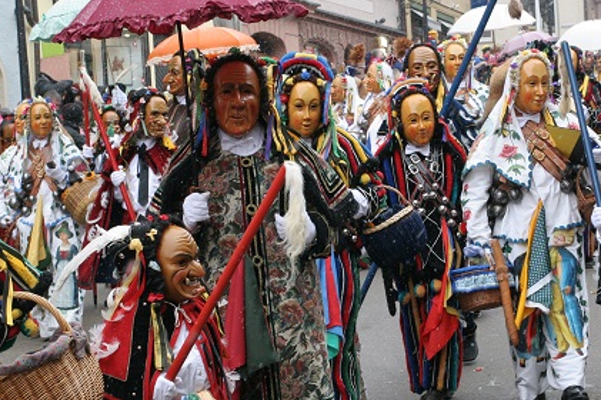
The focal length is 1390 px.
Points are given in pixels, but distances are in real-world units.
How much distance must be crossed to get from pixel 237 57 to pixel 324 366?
4.04 feet

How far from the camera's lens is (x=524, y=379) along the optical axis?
25.7ft

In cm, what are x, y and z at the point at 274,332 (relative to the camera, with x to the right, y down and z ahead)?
(-10, 50, 528)

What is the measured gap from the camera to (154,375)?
4560mm

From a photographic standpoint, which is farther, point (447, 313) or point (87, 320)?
point (87, 320)

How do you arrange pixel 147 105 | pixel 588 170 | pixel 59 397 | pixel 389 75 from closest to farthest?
pixel 59 397 → pixel 588 170 → pixel 147 105 → pixel 389 75

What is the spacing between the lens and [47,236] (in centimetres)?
1135

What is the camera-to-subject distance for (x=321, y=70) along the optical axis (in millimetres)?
7276

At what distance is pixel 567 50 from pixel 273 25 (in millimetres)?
23464

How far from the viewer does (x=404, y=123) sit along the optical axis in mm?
7805

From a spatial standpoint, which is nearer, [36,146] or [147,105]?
[147,105]

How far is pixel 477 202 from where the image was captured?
7.67 metres

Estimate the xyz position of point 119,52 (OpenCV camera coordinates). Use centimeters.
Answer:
(-313, -255, 2419)

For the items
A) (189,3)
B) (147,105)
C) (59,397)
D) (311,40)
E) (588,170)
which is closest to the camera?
(59,397)

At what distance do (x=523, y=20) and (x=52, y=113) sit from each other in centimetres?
419

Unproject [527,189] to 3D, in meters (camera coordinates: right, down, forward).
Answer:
(1.26, -0.06, 7.68)

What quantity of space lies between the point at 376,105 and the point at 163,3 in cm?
684

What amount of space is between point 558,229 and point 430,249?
2.38 feet

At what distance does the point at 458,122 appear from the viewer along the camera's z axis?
866 cm

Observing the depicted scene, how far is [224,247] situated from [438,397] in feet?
9.39

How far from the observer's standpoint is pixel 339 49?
1391 inches

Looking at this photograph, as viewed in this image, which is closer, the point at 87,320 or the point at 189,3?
the point at 189,3

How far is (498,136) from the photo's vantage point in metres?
7.66
